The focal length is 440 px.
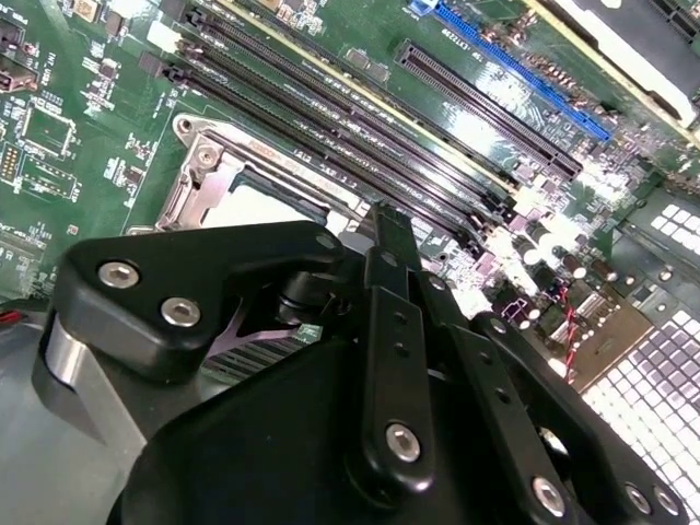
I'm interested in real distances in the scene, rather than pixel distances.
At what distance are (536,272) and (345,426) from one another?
0.172 metres

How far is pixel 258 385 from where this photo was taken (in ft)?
0.227

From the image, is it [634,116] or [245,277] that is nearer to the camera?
[245,277]

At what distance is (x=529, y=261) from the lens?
20.0 centimetres

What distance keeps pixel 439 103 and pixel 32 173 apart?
16.6cm

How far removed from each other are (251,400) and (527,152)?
0.517 feet

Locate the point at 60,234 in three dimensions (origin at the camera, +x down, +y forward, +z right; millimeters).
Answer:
(-12, 190, -126)

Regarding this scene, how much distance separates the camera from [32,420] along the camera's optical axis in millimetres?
171

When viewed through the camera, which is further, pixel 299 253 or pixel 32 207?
pixel 32 207

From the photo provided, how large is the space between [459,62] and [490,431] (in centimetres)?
13.9

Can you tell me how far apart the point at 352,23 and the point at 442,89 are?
1.58 inches

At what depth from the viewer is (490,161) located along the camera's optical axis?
18.3cm

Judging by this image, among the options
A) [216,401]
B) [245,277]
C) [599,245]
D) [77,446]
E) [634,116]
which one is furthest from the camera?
[599,245]

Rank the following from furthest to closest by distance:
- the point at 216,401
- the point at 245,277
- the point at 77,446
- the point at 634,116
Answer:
1. the point at 77,446
2. the point at 634,116
3. the point at 245,277
4. the point at 216,401

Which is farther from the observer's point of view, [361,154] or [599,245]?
[599,245]

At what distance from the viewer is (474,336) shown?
99 millimetres

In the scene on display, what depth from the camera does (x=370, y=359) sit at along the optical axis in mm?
76

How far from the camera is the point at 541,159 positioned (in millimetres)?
178

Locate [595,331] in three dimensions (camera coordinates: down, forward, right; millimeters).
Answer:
(34, 210, 118)

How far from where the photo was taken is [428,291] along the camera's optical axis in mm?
117

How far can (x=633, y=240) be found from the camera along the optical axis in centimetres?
19.9

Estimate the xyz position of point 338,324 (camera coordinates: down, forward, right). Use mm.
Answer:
(15, 105, -3)

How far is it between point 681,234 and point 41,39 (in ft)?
0.830
